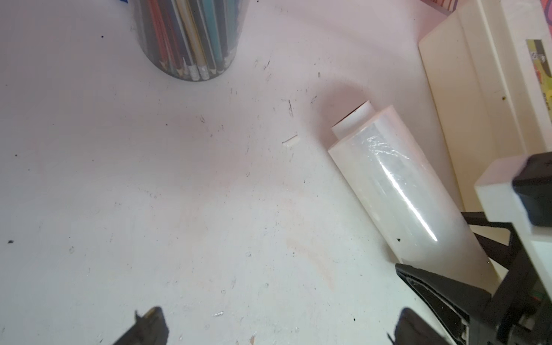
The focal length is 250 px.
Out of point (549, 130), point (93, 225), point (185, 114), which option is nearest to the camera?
point (93, 225)

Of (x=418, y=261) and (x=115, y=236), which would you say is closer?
(x=115, y=236)

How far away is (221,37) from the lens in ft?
0.613

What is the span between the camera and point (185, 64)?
202 millimetres

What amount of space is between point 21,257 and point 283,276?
7.22 inches

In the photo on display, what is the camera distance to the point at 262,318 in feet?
0.672

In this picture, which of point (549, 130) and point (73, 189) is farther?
point (549, 130)

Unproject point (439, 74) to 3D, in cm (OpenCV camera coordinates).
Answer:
(19.8, -11.0, 30.7)

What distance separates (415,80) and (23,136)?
1.270ft

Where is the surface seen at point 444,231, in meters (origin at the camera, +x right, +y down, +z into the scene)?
(0.144, 0.047, 0.213)

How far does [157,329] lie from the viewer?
0.289 ft

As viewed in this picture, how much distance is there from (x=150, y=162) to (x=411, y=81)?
0.308 meters

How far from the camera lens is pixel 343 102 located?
273 millimetres

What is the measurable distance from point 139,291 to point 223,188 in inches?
3.66

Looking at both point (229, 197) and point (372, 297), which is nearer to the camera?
point (229, 197)

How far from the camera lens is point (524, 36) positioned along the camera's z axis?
0.249 metres

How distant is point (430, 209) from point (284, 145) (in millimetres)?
137

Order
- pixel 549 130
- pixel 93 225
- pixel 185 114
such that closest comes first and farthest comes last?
pixel 93 225 < pixel 185 114 < pixel 549 130

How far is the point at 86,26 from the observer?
0.664 feet

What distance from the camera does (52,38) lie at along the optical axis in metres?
0.193

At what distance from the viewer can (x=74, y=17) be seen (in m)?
0.201

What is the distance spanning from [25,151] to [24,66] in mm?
60

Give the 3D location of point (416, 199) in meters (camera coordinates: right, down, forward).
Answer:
(0.120, 0.022, 0.213)
